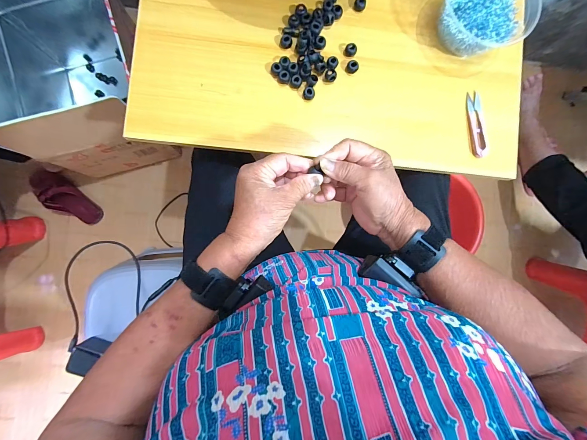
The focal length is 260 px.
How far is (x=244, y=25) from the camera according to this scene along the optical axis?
1.299ft

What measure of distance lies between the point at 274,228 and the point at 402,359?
0.531 ft

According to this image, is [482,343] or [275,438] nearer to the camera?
[275,438]

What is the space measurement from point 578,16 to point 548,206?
0.535m

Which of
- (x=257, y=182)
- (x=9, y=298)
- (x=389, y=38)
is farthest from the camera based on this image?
(x=9, y=298)

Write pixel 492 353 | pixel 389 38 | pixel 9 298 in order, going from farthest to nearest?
1. pixel 9 298
2. pixel 389 38
3. pixel 492 353

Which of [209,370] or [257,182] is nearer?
[209,370]

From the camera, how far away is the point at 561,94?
3.066 feet

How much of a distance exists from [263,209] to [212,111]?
0.216 meters

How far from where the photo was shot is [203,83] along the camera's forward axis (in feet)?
1.291

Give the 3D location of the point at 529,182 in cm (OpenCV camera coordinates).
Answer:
(75.5, -12.0, 84.1)

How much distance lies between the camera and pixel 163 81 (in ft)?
1.247

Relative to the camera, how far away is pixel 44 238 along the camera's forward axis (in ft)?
2.753

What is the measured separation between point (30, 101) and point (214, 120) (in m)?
0.696

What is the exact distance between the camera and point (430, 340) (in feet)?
0.631

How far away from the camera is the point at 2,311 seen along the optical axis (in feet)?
2.746

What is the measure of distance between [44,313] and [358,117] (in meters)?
1.093

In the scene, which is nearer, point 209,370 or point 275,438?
point 275,438

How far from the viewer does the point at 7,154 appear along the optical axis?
626 millimetres

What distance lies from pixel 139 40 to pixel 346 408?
501 mm

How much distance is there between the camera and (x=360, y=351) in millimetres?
192

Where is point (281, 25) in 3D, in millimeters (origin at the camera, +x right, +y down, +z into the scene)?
(-18, -295, 398)

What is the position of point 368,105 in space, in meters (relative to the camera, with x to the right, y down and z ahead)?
(0.117, -0.180, 0.412)
